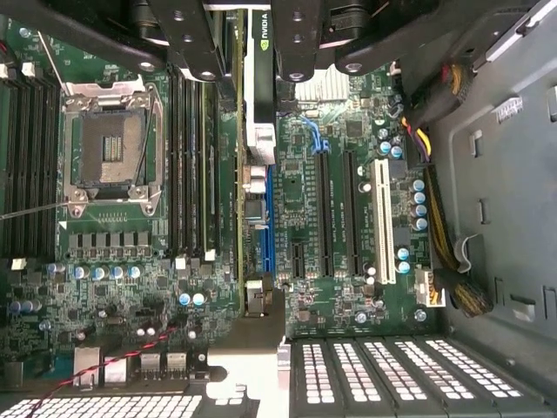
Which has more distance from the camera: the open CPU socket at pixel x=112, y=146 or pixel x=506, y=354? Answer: The open CPU socket at pixel x=112, y=146
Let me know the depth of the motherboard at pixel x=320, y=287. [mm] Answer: 244 mm
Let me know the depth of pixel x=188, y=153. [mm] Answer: 253 mm
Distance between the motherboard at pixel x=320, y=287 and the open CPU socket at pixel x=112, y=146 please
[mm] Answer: 187 mm
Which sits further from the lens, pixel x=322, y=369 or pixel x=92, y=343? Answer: Pixel x=92, y=343
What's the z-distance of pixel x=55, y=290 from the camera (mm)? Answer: 250 mm
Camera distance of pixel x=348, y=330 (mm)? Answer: 241 mm
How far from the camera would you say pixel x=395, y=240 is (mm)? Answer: 240 mm
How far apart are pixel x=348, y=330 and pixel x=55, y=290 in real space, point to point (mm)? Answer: 216 mm
